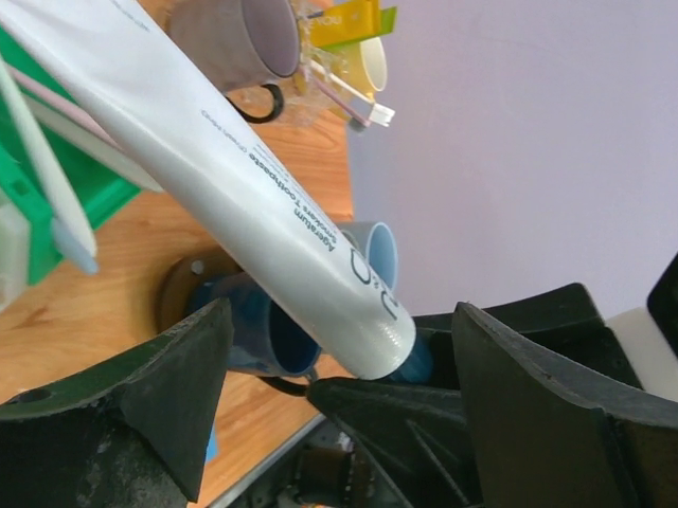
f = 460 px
Compute the depth of pixel <230, 21> in camera coordinates. Tell me briefly.
Roughly 36.6 cm.
how far away is pixel <497, 429> from the camera in this shot
Tell me briefly.
About 10.5 cm.
How far is pixel <445, 286> away from pixel <655, 52>? Tell me briefly.
About 44.2 cm.
Pixel <326, 481> — depth? Tell me briefly.
Roughly 50.9 cm.
Who's farther from the camera here, pixel <445, 286> or pixel <297, 349>? Tell me briefly.
Pixel <445, 286> is more distant.
